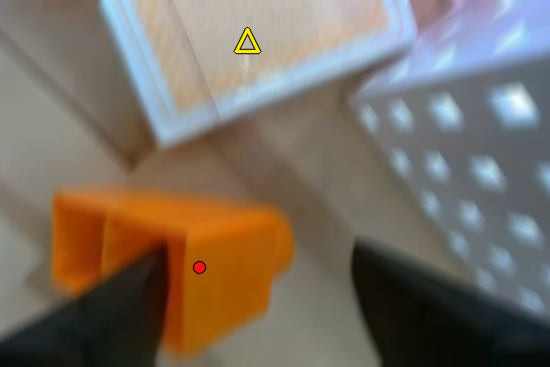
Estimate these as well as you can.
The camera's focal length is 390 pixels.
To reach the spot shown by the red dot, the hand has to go left.
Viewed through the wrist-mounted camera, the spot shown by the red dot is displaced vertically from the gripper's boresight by eight millimetres up.
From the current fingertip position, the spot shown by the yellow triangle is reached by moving six millimetres left, sixty millimetres up and thirty millimetres forward.
